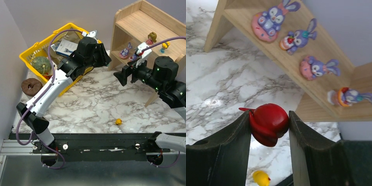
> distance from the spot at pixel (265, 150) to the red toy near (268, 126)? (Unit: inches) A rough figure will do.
I get 17 inches.
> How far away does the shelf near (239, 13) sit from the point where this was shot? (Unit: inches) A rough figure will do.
About 12 inches from the camera.
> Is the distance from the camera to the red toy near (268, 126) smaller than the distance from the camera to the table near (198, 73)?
Yes.
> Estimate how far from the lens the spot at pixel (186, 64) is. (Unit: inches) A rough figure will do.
17 inches or so.
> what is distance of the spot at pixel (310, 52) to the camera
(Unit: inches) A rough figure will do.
I'd say 15 inches.
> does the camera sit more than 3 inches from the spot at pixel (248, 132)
Yes.
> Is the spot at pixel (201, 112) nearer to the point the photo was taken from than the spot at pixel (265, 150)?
Yes.
